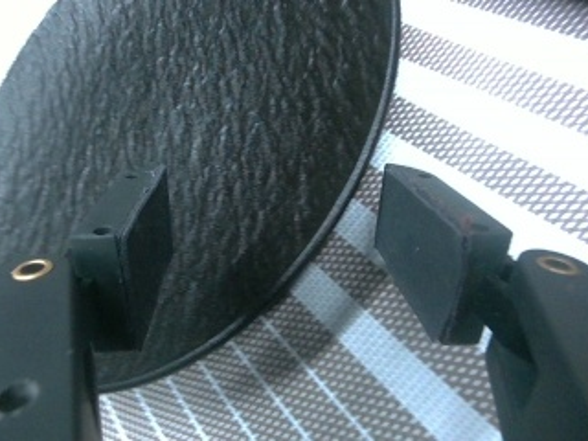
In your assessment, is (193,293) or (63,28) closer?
(193,293)

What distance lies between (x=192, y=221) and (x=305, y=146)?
0.174 feet

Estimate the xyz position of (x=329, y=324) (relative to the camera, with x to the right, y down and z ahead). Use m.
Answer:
(0.011, 0.034, 0.132)

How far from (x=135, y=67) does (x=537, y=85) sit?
17.2 cm

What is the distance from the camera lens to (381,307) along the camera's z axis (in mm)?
127

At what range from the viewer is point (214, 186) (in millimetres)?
157

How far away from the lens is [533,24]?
14.4cm

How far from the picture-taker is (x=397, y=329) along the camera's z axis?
123mm

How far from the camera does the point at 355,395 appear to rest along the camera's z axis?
0.405ft

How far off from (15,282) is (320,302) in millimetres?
93

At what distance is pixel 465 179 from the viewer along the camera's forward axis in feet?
0.426

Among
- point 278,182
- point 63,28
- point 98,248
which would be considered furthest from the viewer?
point 63,28

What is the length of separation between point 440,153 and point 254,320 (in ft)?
0.276

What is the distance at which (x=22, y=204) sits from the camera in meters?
0.189

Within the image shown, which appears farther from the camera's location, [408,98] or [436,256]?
[408,98]

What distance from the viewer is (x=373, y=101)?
0.150 meters

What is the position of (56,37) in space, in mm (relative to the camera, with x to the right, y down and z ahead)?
(-142, -110, 223)

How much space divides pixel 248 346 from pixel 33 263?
85 millimetres

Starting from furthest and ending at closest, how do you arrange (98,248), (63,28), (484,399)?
(63,28), (484,399), (98,248)

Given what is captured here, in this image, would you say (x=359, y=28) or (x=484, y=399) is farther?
(x=359, y=28)

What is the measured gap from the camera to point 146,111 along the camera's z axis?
182mm

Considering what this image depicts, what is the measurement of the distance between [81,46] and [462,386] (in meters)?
0.241

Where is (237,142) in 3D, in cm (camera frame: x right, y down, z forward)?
(-2.3, -3.2, 16.0)
